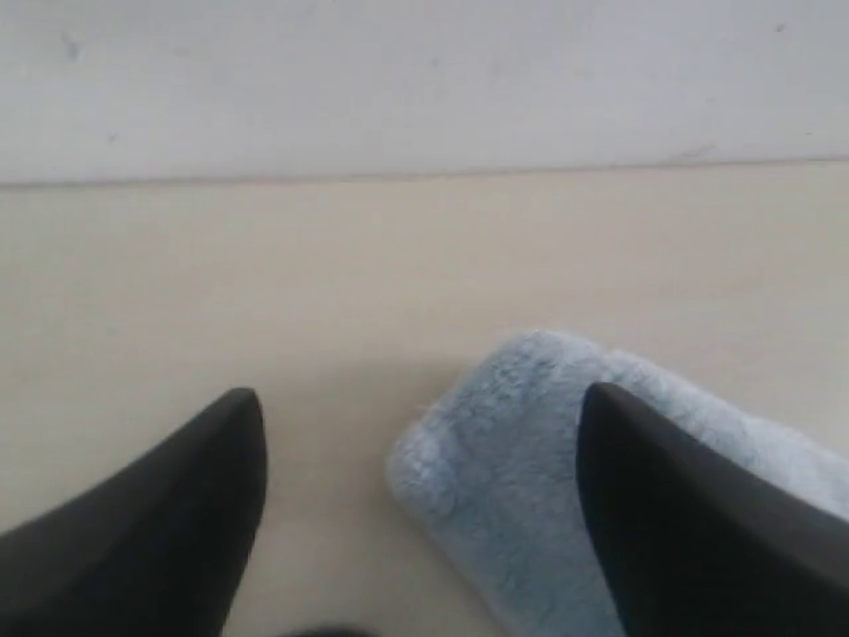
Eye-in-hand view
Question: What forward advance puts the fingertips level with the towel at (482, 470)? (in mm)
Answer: 29 mm

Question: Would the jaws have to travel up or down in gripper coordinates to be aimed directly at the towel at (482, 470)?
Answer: down

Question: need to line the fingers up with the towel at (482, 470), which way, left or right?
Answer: right

